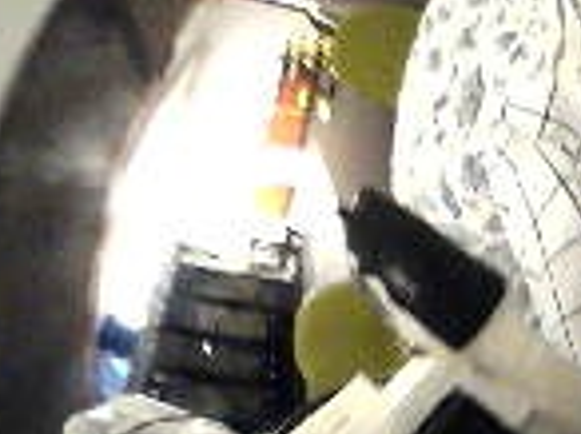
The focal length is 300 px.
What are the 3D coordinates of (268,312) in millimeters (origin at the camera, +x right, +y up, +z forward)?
(-285, -1236, 3943)

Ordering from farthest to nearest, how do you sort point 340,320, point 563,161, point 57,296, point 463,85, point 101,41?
point 57,296 > point 101,41 > point 340,320 > point 463,85 > point 563,161

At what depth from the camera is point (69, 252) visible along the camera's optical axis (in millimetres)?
2137

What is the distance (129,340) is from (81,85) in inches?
114.94

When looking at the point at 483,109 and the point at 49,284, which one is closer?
the point at 483,109

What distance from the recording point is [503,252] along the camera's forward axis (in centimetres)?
35.9

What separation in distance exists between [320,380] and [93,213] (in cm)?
228.9

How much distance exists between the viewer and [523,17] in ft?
1.045

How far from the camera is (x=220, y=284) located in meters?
4.036

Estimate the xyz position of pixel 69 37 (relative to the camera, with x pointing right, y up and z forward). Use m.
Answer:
(-1.325, 0.955, 1.337)

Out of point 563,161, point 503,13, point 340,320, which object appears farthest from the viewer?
point 340,320

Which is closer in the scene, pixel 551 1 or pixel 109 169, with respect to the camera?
pixel 551 1

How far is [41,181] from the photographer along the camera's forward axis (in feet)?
5.191

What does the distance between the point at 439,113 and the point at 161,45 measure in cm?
278.1

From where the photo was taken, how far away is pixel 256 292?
13.421 feet

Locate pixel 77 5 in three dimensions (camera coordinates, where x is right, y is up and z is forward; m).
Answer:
(-1.283, 1.133, 1.269)

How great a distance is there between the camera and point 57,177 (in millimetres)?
1741

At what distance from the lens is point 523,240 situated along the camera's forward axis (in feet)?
0.925

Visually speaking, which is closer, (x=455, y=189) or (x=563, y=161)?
(x=563, y=161)

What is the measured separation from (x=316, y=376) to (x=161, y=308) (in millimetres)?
2944

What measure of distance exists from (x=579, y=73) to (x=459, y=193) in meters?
0.264

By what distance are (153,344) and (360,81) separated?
3353 millimetres

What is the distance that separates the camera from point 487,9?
15.67 inches
